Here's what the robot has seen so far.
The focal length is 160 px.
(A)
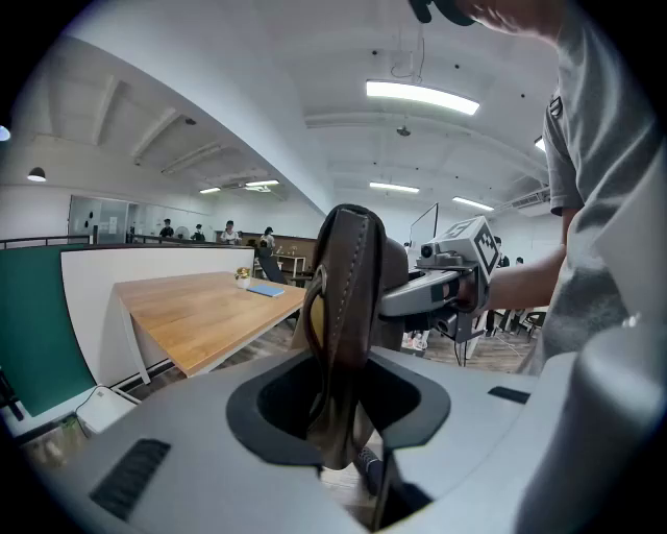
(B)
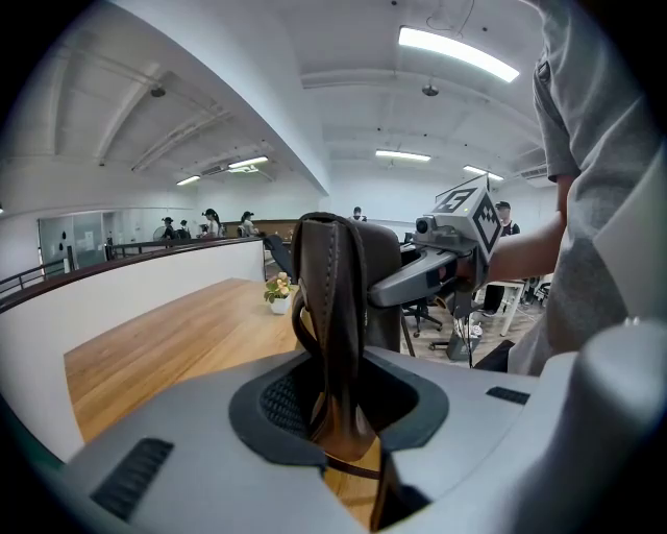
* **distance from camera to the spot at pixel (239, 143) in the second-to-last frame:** 136 centimeters
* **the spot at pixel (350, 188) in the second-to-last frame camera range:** 493 centimeters
